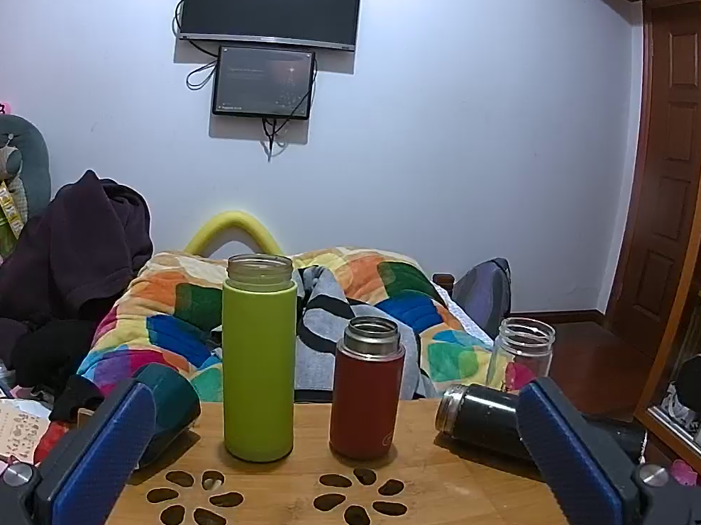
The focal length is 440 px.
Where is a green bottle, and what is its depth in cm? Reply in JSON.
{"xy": [259, 294], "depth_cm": 33.5}
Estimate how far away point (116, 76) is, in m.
1.61
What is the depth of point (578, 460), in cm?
7.5
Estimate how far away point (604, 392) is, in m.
1.68
